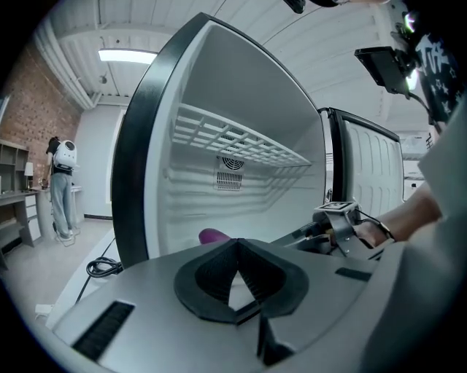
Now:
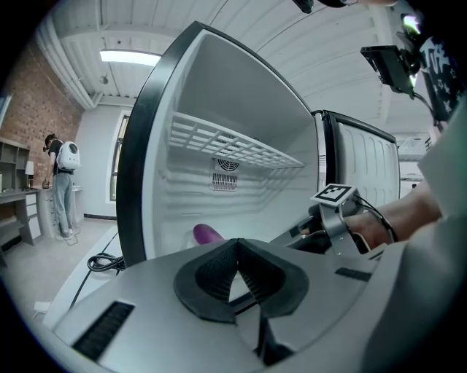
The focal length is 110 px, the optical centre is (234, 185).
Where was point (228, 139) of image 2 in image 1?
[236, 135]
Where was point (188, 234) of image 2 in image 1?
[192, 237]
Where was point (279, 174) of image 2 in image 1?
[285, 173]
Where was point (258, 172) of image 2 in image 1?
[264, 171]
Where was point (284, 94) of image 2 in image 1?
[292, 90]
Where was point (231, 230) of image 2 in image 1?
[236, 232]
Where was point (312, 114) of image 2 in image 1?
[318, 111]
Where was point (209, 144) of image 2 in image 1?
[215, 141]
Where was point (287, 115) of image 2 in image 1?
[293, 112]
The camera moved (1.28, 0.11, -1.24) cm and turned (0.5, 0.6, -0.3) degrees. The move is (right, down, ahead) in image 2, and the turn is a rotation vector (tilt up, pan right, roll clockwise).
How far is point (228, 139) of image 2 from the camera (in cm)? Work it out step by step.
Match in image 1: (236, 135)
Lens distortion: small
With the camera's turn undone = (236, 135) rotated by (-0.5, -0.6, 0.3) degrees = (235, 136)
Parallax in x = 235 - 228 = 7 px, too small to triangulate
Depth ~ 18.9 cm
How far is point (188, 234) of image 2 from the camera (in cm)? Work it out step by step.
Match in image 1: (192, 237)
Lens distortion: too large to triangulate
Depth ~ 29.0 cm
